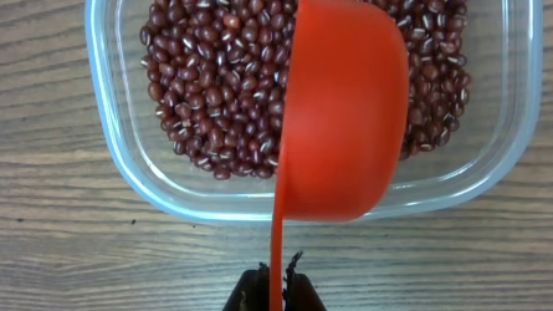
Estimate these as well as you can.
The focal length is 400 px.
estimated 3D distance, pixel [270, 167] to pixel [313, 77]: 8.4 centimeters
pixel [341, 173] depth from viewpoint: 9.7 centimeters
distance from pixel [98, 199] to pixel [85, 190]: 1.0 centimeters
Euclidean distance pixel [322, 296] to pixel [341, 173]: 16.3 centimeters
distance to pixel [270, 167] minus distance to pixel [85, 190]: -7.1 centimeters
